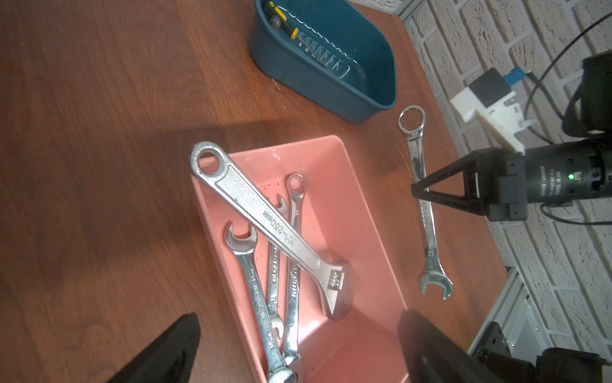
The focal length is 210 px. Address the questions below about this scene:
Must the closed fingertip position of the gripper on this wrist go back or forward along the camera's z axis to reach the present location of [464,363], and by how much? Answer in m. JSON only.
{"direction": "back", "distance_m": 0.033}

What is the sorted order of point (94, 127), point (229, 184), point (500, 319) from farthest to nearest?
point (500, 319), point (94, 127), point (229, 184)

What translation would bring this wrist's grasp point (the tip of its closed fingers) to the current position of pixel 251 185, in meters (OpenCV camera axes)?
(-0.043, -0.056, 0.082)

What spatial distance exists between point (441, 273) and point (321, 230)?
202 mm

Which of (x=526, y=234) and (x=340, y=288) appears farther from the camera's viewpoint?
(x=526, y=234)

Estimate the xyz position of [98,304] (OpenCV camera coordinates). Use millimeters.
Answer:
(-168, 85, 176)

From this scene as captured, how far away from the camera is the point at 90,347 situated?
0.549 ft

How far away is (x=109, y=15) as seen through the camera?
0.774 ft

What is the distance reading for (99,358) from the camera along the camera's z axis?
0.168 metres

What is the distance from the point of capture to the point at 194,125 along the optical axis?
0.824ft

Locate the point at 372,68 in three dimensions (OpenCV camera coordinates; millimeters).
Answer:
(144, -241, 442)

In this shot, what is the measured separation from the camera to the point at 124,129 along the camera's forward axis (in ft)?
0.707

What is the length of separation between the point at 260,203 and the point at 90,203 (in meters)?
0.152

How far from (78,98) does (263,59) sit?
0.207 meters

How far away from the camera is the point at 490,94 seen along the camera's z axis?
0.800 ft

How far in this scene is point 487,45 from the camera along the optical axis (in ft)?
1.768

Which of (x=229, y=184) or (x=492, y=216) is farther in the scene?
(x=492, y=216)

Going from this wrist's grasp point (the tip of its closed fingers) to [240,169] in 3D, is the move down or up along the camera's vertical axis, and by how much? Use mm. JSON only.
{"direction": "up", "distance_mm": 68}

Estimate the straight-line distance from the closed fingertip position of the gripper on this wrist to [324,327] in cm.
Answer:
19.9

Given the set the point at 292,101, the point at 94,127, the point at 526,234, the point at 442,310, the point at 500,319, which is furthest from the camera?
the point at 526,234

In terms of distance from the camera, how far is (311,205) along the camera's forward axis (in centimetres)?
30.4

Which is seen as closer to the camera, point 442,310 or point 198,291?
point 198,291

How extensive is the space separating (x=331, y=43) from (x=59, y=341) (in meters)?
0.522

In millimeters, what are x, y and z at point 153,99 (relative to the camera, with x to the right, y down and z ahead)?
(-166, -97, 236)

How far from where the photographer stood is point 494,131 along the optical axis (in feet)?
0.797

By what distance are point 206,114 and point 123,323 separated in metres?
0.213

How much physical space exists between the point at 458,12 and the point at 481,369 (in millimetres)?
794
